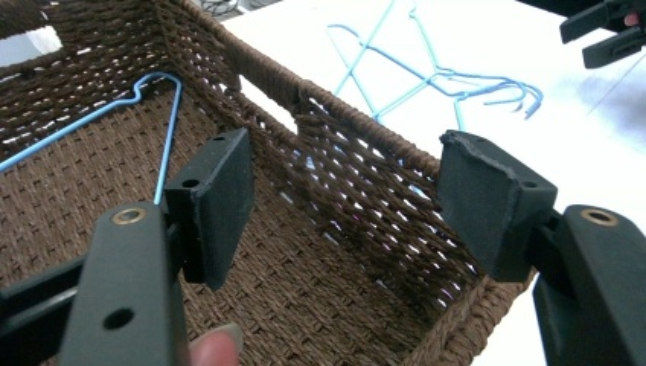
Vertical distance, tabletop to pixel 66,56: 7 cm
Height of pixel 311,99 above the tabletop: 11 cm
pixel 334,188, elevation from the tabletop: 6 cm
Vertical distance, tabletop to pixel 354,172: 8 cm
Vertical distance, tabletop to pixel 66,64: 6 cm
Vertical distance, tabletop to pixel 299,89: 11 cm
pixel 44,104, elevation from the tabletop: 3 cm
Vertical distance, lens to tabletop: 23 cm
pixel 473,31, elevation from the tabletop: 0 cm
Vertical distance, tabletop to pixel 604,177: 0 cm
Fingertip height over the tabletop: 15 cm
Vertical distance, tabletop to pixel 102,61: 5 cm
